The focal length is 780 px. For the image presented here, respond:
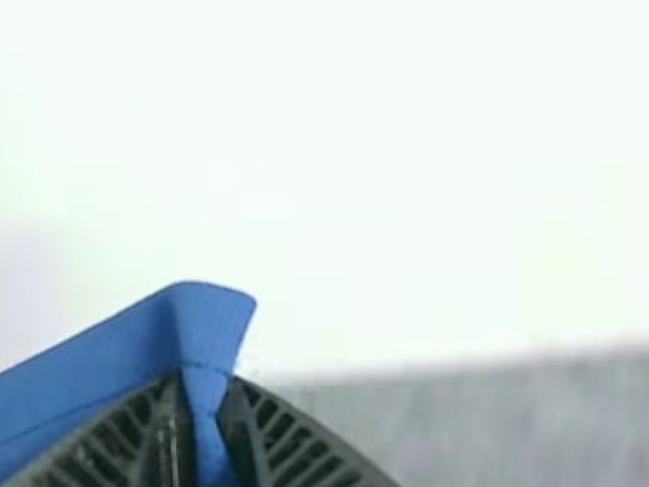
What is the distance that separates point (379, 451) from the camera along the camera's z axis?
286 mm

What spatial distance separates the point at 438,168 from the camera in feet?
0.885

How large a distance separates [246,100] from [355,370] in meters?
0.123

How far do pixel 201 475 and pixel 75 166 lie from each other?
154 mm

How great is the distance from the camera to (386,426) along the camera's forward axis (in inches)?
11.61

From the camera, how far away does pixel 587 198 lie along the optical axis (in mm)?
289

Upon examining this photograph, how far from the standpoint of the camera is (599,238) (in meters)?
0.302

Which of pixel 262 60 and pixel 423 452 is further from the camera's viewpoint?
pixel 423 452

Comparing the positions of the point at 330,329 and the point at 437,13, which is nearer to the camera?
the point at 437,13

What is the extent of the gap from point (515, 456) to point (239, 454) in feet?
0.656

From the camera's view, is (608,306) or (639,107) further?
(608,306)

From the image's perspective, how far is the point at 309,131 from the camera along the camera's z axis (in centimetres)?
25.2

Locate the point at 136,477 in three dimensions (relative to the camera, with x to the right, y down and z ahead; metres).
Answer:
(-0.024, 0.030, 0.101)

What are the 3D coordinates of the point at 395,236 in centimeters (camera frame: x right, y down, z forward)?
(2.6, -0.3, 28.5)

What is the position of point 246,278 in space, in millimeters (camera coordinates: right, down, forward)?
(-28, 13, 283)

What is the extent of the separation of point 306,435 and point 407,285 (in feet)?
0.629

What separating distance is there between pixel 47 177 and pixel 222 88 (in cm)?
6.3

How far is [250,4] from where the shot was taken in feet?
0.733

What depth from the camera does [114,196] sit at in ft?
0.836

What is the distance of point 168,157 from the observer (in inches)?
9.82
